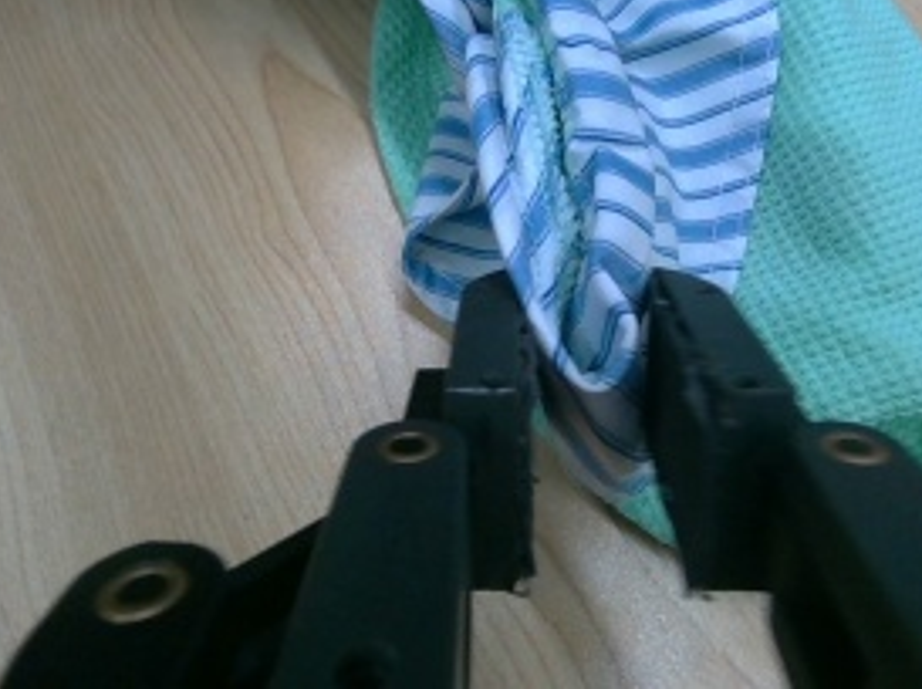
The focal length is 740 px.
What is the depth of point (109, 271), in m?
0.137
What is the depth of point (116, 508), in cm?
12.0
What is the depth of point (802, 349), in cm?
12.4
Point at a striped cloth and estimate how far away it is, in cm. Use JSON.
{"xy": [589, 177], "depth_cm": 9.8}
